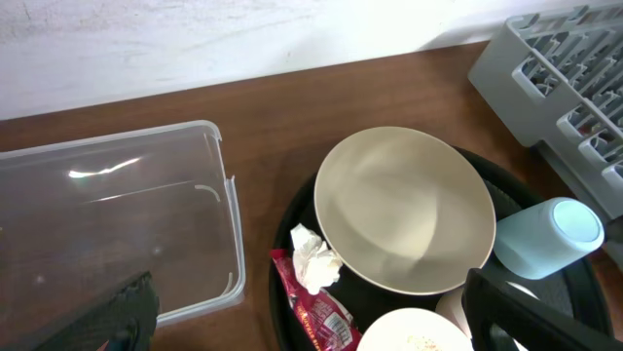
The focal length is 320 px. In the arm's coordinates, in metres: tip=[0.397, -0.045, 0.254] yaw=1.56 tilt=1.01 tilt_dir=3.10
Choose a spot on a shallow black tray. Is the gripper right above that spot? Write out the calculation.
Shallow black tray: pixel (568, 291)
Where the gripper would land: (298, 346)
Error right in the picture ≈ 0.310 m
Error up in the picture ≈ 0.059 m
Picture right, in the arm's axes = (cos(yaw), sin(yaw)) = (cos(1.56), sin(1.56)) = (0.011, 1.000)
Picture up, in the arm's axes = (-sin(yaw), cos(yaw)) = (-1.000, 0.011)
Move = error right · picture right + error up · picture up = 0.310 · (0.011, 1.000) + 0.059 · (-1.000, 0.011) = (-0.056, 0.311) m
Target = tip + move = (0.397, -0.045) + (-0.056, 0.311) = (0.341, 0.266) m
Length of the move = √((-0.056)² + 0.311²) = 0.316 m
Lined up (within 0.02 m)? 0.316 ≥ 0.02, so no
